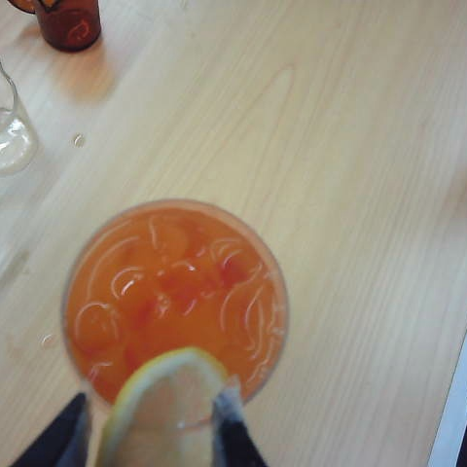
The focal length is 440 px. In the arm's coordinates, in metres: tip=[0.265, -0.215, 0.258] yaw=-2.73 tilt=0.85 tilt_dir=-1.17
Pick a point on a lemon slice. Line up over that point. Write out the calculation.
Lemon slice: at (158, 425)
Spot straight below the gripper: (153, 409)
Gap right in the image ≈ 0.002 m
Gap up in the image ≈ -0.004 m
Image right, in the arm's axes = (cos(yaw), sin(yaw)) = (cos(-2.73), sin(-2.73)) = (-0.916, -0.400)
Image up, in the arm's axes = (-sin(yaw), cos(yaw)) = (0.400, -0.916)
Move = gap right × image right + gap up × image up = 0.002 × (-0.916, -0.400) + (-0.004) × (0.400, -0.916) = (-0.003, 0.003) m
Goal = tip + move = (0.265, -0.215) + (-0.003, 0.003) = (0.262, -0.212) m
Distance to move = √((-0.003)² + 0.003²) = 0.004 m
Already lined up (within 0.02 m)? 0.004 < 0.02, so yes
